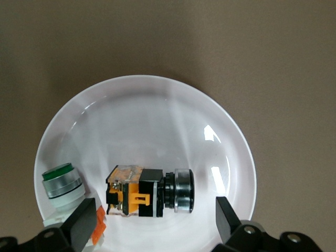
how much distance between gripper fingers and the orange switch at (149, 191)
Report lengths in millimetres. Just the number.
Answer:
19
